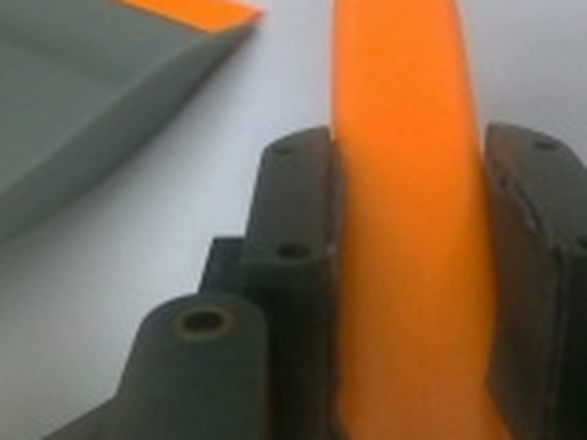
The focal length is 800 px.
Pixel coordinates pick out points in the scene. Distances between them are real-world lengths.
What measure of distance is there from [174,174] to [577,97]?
10.5 centimetres

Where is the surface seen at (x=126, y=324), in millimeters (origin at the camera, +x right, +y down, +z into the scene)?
(-40, 25, 198)

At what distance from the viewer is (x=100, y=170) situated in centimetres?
21.8

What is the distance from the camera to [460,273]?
88mm

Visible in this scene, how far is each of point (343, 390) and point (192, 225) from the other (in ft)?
0.42

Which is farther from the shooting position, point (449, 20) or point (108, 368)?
point (108, 368)

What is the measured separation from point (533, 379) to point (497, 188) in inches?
0.89

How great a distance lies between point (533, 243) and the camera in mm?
79

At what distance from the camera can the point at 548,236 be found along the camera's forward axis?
7.6cm

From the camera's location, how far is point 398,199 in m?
0.09

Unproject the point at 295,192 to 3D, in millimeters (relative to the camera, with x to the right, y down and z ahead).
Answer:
(0, -3, 88)

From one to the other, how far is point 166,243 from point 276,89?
2.01 inches

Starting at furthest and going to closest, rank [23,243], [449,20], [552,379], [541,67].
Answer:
[23,243] > [541,67] > [449,20] > [552,379]

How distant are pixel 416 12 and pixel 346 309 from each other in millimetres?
39

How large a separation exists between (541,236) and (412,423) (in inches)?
0.87

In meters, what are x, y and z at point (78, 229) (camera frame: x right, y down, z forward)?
(-0.057, 0.002, 0.220)

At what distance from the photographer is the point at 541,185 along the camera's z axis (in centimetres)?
8.6

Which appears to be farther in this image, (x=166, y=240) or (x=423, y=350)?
(x=166, y=240)

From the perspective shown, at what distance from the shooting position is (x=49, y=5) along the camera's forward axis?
26.6cm

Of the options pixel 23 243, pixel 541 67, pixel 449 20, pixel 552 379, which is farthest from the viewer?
pixel 23 243

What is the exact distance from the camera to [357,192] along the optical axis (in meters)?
0.09

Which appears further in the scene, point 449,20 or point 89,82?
point 89,82

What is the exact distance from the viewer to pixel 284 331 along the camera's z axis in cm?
7.7
